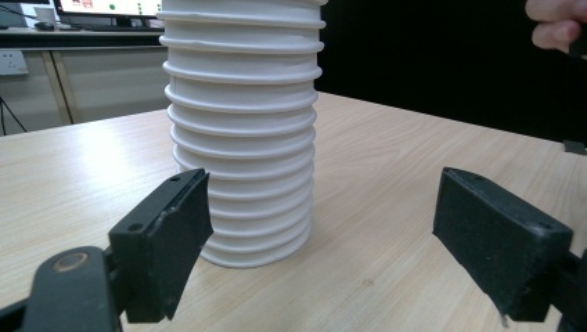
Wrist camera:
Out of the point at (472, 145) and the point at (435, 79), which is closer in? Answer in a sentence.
The point at (472, 145) sits closer.

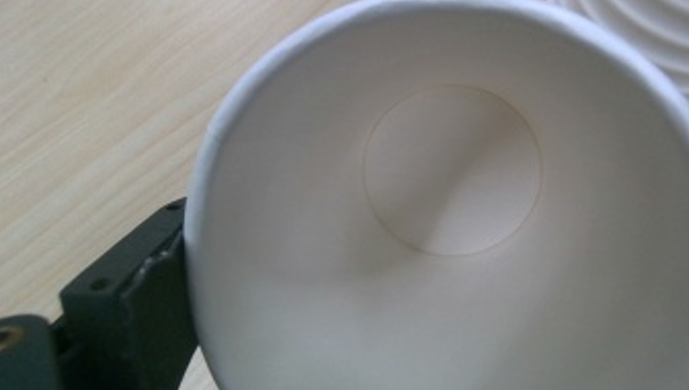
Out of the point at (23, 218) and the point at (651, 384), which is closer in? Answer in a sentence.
The point at (651, 384) sits closer.

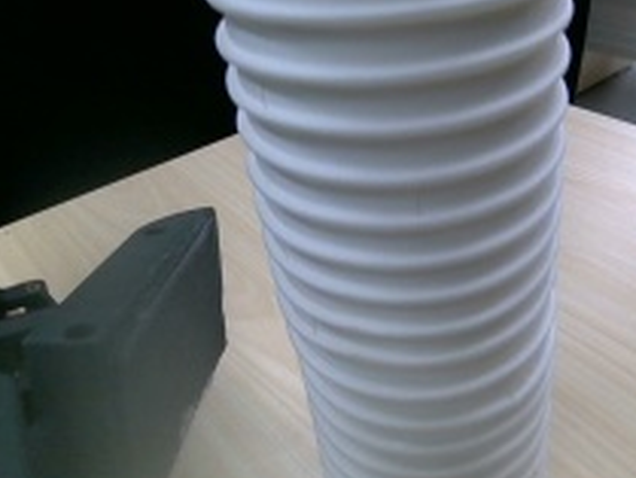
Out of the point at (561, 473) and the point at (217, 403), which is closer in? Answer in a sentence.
The point at (561, 473) sits closer.

